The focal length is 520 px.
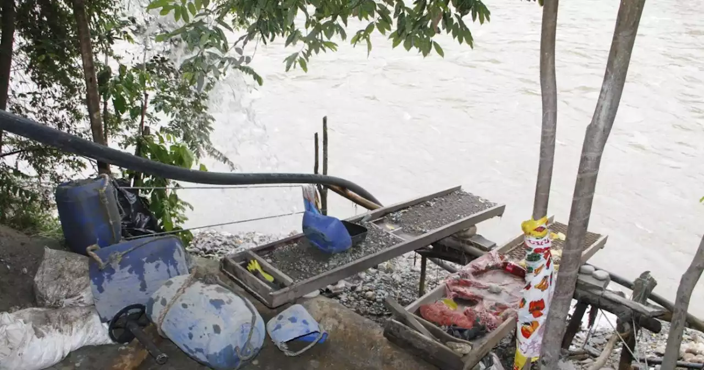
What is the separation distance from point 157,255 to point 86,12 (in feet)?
8.64

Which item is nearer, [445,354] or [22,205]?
[445,354]

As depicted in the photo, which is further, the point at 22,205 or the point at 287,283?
the point at 22,205

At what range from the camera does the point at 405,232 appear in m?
4.54

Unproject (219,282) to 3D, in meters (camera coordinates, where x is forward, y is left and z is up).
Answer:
(3.24, 0.83, -0.61)

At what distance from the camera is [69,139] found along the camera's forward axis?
301 cm

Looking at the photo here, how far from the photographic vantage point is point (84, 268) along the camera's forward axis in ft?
10.6

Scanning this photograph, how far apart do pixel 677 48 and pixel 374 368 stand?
18984mm

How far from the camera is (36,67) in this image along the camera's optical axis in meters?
4.88

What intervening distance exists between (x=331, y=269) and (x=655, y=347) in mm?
4441

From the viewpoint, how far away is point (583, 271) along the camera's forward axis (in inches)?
162

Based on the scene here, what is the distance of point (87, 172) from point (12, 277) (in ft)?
19.5

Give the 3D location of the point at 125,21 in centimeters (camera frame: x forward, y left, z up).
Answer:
(506, 222, 160)

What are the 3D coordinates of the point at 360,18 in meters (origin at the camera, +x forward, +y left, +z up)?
(3.17, -0.05, 1.02)

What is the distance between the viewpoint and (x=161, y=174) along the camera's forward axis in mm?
3467

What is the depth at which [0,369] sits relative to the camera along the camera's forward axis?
2562 millimetres

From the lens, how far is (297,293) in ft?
11.4

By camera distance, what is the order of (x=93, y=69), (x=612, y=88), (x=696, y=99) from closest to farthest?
(x=612, y=88), (x=93, y=69), (x=696, y=99)

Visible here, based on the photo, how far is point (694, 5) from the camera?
20.2m

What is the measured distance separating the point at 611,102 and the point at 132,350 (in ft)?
9.21

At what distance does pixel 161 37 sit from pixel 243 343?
1.99 metres

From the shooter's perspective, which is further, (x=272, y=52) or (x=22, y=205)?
(x=272, y=52)

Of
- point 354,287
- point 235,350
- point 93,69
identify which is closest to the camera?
point 235,350
